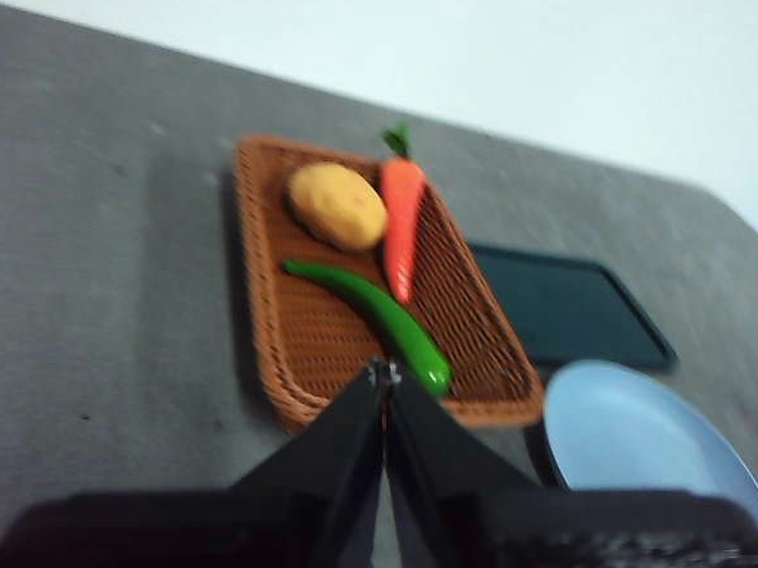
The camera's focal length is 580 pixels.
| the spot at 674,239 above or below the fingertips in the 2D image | above |
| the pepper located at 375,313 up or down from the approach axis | down |
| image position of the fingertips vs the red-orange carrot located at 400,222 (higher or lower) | lower |
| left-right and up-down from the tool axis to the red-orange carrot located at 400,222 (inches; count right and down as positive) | [0.5, 2.8] |
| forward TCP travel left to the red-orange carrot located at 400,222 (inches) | 14.7 |
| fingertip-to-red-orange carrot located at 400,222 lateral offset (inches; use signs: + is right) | 0.5 |
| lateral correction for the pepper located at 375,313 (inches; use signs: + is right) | -0.3 |
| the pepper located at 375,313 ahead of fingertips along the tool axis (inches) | 11.2 |
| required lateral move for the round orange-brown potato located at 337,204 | left |
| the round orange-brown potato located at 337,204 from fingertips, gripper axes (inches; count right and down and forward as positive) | [-1.5, 2.0, 13.7] |
